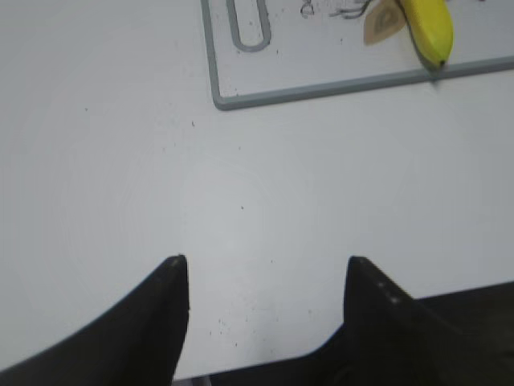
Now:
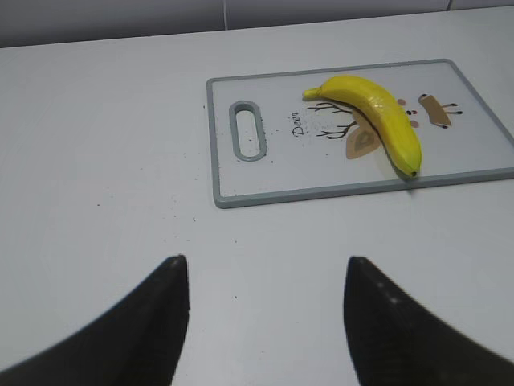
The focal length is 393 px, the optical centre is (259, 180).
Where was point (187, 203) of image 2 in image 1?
[183, 104]
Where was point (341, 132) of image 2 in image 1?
[359, 9]
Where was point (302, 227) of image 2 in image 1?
[311, 129]
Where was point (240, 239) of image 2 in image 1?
[244, 145]
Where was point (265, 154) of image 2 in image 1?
[269, 42]
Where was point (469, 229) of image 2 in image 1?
[496, 126]
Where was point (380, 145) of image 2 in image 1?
[404, 26]
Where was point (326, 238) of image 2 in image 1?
[338, 141]
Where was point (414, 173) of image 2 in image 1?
[443, 62]
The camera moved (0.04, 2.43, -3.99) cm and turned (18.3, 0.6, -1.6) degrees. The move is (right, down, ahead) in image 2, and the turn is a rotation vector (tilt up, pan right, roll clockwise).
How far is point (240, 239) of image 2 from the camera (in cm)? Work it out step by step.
Match in image 1: (244, 145)
Lens distortion: small
With the camera's turn undone = (244, 145) rotated by (-18.3, -0.6, 1.6) degrees = (239, 272)
Parallax in y = 272 - 239 = 33 px
Pixels from centre = 272 - 180 = 92 px
Depth = (focal length * move down - pixels from centre * move ahead) / parallax = (393 * 2.43 - 92 * (-3.99)) / 33 = (954.99 - (-367.08)) / 33 = 1322.07 / 33 = 40.1 cm
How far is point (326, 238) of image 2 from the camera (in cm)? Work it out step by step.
Match in image 1: (338, 141)
Lens distortion: small
With the camera's turn undone = (338, 141) rotated by (-18.3, -0.6, 1.6) degrees = (335, 270)
Parallax in y = 270 - 238 = 32 px
Pixels from centre = 270 - 180 = 90 px
Depth = (focal length * move down - pixels from centre * move ahead) / parallax = (393 * 2.43 - 90 * (-3.99)) / 32 = (954.99 - (-359.1)) / 32 = 1314.09 / 32 = 41.1 cm
